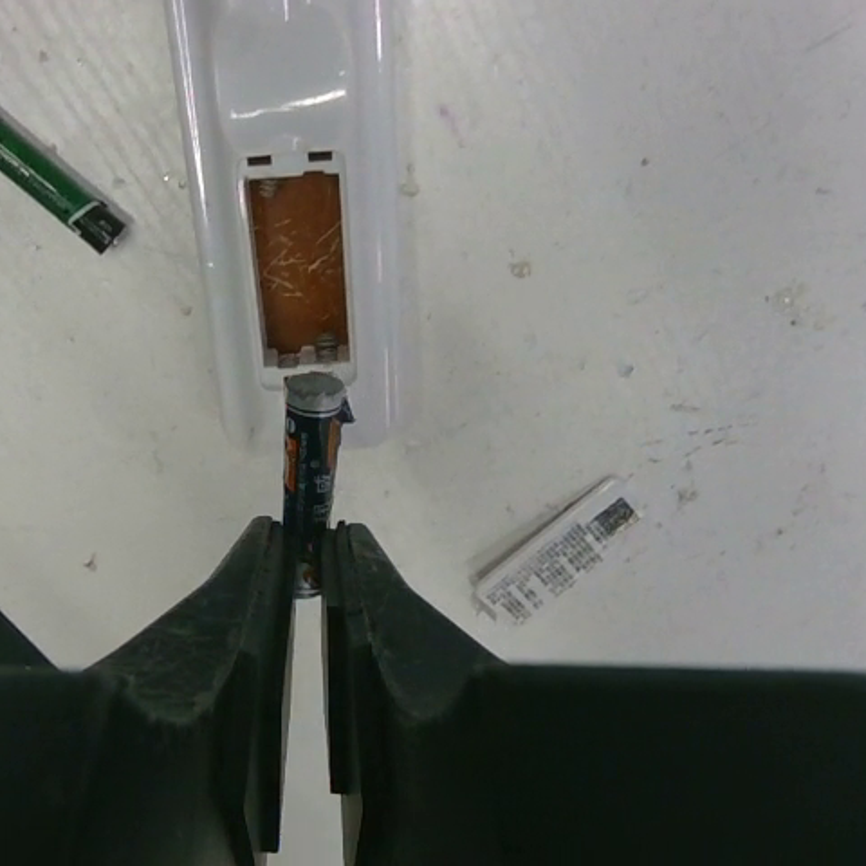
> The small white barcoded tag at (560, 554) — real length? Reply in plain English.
Lengthwise, the small white barcoded tag at (560, 554) comes in at around 0.054 meters.
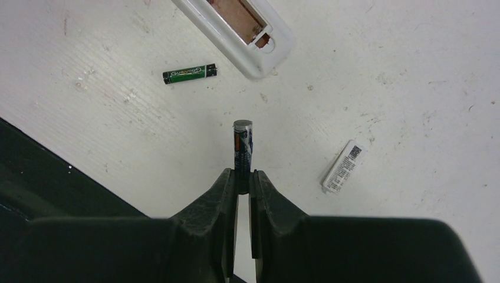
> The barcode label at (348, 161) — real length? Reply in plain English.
Lengthwise, the barcode label at (348, 161) comes in at around 0.057 meters.
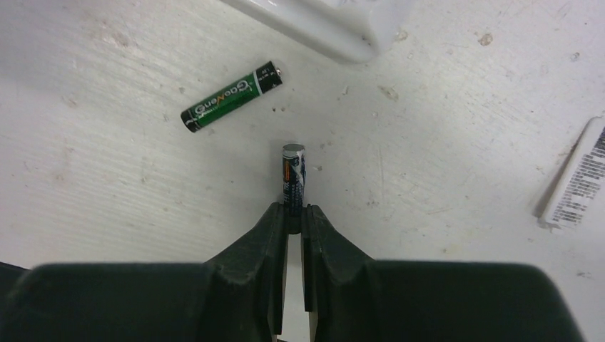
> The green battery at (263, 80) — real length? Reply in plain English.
Lengthwise, the green battery at (263, 80) comes in at around 0.043 meters.
